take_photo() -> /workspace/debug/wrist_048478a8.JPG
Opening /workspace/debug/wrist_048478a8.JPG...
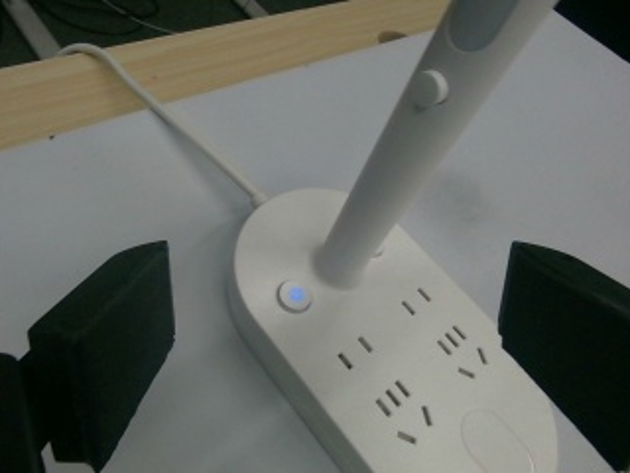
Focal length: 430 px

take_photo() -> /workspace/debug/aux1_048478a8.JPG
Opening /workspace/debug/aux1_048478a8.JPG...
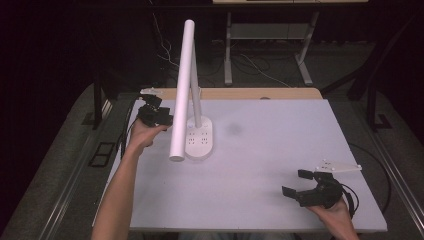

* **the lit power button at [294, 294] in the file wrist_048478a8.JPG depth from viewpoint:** 7.6 in
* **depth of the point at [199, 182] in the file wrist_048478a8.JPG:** 10.0 in
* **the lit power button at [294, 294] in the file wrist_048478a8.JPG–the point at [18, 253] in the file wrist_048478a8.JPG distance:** 5.4 in
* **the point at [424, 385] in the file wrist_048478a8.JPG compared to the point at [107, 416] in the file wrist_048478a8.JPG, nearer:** The point at [107, 416] in the file wrist_048478a8.JPG
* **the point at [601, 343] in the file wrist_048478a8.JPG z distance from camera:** 2.9 in
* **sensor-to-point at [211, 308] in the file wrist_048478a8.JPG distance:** 8.4 in
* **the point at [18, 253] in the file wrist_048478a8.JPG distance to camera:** 8.0 in
